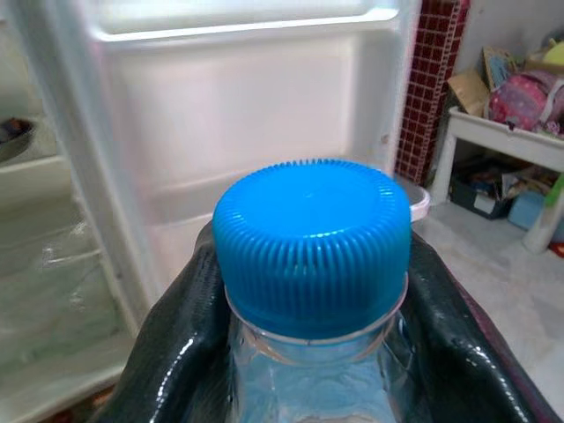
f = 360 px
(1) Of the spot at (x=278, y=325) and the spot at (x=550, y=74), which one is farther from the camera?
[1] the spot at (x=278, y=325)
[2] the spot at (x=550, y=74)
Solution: [2] the spot at (x=550, y=74)
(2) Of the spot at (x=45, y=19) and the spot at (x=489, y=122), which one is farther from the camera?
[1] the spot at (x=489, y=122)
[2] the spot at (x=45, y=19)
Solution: [1] the spot at (x=489, y=122)
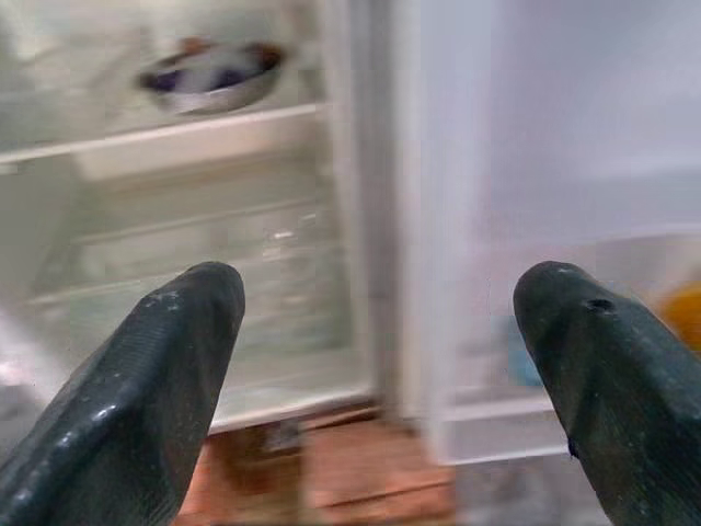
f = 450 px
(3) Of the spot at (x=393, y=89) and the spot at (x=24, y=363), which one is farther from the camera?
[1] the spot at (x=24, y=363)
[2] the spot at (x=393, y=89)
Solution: [1] the spot at (x=24, y=363)
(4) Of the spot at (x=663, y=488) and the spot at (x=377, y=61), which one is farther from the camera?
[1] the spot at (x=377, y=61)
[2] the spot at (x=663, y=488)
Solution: [1] the spot at (x=377, y=61)
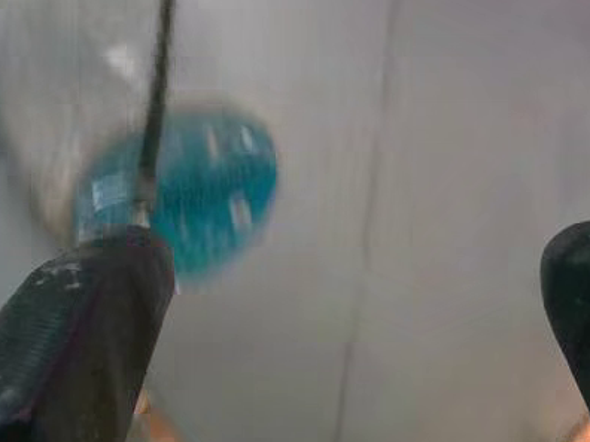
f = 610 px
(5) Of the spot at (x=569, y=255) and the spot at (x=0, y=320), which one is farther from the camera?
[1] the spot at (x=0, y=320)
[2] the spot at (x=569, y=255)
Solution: [2] the spot at (x=569, y=255)
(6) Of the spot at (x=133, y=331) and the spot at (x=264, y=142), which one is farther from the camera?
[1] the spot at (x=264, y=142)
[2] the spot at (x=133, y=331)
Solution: [1] the spot at (x=264, y=142)
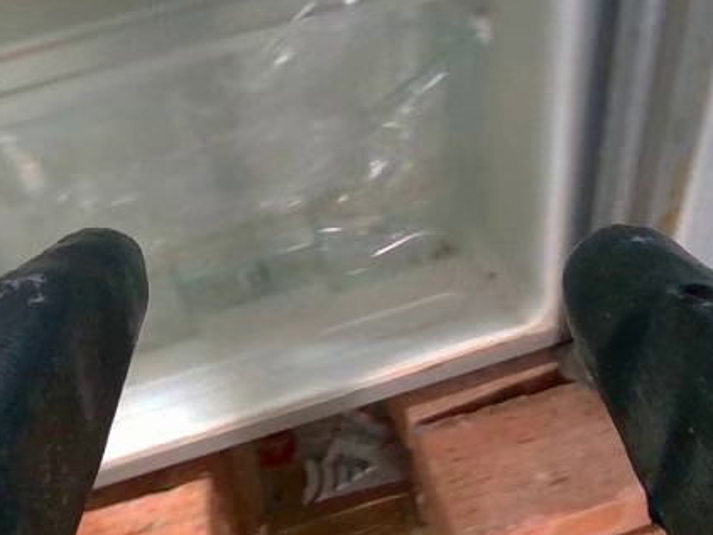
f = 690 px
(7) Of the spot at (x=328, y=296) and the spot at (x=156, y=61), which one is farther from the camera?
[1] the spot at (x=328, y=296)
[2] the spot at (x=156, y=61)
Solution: [1] the spot at (x=328, y=296)
